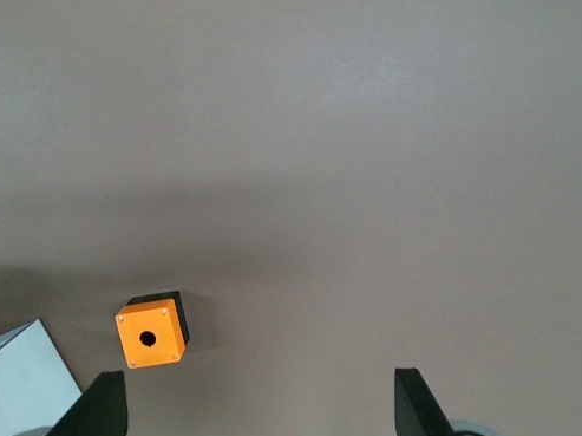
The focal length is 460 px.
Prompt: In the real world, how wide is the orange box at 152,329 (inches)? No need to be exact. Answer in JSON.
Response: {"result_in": 3}

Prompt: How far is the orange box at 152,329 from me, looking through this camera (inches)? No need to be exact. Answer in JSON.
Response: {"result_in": 23}

